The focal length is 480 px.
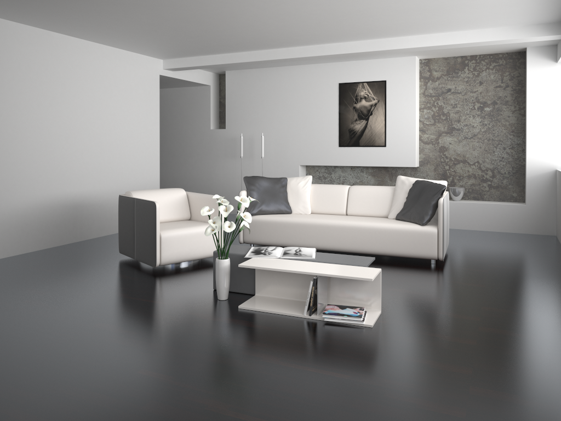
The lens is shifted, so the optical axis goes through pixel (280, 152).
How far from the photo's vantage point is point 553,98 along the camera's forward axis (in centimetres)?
634

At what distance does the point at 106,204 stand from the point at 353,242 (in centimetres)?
334

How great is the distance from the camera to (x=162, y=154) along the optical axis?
29.7 feet

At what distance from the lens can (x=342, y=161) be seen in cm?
757

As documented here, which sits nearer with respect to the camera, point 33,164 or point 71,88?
point 33,164

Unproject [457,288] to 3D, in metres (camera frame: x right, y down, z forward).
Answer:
(1.46, 1.12, 3.98)

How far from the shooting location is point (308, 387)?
7.62ft

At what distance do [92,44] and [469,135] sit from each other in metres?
5.34

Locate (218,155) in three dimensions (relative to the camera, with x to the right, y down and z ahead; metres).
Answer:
(-1.10, 0.06, 8.53)

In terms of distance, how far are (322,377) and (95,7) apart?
390 centimetres

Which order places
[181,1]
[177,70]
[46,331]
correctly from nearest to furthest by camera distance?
1. [46,331]
2. [181,1]
3. [177,70]

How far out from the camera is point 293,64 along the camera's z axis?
779 centimetres

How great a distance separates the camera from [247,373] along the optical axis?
8.12 feet

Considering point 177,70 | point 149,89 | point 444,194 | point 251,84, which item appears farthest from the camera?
point 251,84

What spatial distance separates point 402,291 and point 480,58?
4403mm

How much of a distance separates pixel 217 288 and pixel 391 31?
11.7 ft

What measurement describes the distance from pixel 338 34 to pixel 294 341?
3.85 m

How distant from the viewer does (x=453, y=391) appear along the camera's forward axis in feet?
7.50

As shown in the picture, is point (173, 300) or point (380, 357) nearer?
point (380, 357)

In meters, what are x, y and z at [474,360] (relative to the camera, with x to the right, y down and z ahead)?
(1.05, 1.13, 2.62)

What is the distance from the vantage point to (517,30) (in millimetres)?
5322

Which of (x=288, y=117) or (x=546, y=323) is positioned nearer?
(x=546, y=323)

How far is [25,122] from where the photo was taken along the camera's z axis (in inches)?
208
